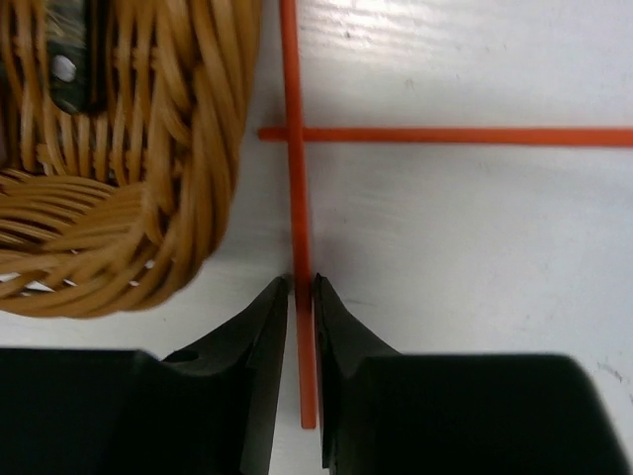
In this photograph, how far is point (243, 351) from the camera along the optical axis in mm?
78

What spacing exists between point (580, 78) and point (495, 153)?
3.2 cm

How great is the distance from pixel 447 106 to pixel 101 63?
4.09 inches

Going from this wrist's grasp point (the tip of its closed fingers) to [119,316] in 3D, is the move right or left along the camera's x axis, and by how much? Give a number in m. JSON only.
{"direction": "left", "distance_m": 0.073}

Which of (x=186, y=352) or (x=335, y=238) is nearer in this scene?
(x=186, y=352)

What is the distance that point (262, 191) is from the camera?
135mm

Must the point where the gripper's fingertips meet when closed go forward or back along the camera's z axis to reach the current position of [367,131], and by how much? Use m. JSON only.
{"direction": "back", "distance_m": 0.023}

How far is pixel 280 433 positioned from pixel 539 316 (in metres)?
0.124

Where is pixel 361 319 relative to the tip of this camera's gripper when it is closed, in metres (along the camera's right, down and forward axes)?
(0.024, 0.014, 0.005)

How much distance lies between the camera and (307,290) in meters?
0.149

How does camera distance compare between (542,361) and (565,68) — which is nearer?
(542,361)

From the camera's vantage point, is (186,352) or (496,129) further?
(496,129)

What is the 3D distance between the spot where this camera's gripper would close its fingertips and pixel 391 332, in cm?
4.2

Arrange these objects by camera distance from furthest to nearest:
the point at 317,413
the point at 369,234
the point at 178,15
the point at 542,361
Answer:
the point at 317,413, the point at 369,234, the point at 178,15, the point at 542,361

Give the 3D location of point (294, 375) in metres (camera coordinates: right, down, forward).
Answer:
(-0.010, 0.056, 0.165)

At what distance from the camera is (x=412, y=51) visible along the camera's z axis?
4.62 inches

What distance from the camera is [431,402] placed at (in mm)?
31

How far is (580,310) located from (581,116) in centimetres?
7.5

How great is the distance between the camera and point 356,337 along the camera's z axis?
88 mm

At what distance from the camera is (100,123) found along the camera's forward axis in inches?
4.60

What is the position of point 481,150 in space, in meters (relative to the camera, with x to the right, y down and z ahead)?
(0.055, -0.031, 0.128)

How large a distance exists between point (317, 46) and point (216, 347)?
0.092 metres

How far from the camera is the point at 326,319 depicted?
10.0 cm

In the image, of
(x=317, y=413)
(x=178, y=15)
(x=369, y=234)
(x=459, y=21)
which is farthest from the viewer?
(x=317, y=413)

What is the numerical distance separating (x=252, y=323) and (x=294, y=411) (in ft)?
0.310

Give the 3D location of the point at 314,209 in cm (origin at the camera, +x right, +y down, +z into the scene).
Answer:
(-0.1, -1.2, 13.7)

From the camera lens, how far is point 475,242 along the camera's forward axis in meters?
0.141
